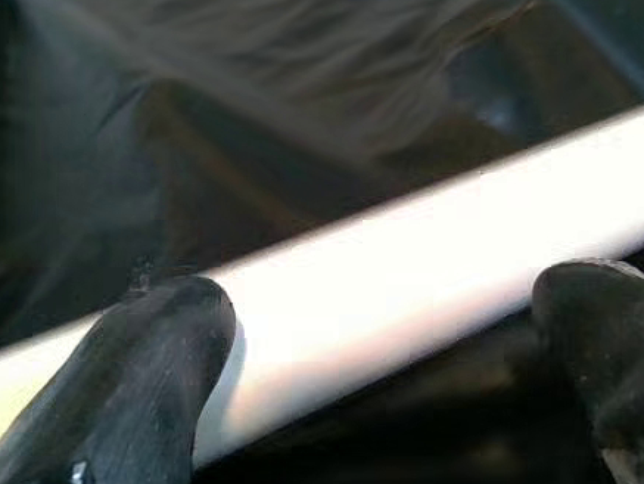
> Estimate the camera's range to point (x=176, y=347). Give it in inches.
3.1 inches or so.
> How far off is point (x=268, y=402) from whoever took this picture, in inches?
Estimated at 4.2 inches.
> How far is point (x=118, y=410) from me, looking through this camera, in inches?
Its depth is about 2.6 inches.
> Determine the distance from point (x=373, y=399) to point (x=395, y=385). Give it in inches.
I'd say 0.2 inches.
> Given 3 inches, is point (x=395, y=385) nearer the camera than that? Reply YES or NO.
NO
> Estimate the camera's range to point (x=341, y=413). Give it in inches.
4.9 inches from the camera.
